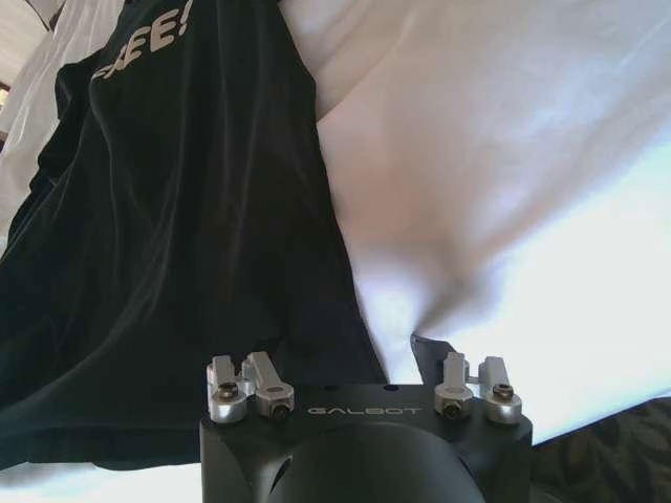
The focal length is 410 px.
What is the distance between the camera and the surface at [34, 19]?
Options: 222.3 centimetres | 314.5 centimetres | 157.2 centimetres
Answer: 314.5 centimetres
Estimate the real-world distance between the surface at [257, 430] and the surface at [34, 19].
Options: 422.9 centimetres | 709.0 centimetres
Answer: 422.9 centimetres
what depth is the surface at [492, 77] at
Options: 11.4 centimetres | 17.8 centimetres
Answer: 17.8 centimetres
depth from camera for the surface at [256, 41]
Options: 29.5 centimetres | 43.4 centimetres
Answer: 29.5 centimetres
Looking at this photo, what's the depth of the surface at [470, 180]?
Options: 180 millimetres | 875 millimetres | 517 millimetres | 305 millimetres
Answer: 180 millimetres
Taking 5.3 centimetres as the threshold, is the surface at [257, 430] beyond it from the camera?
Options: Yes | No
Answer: Yes
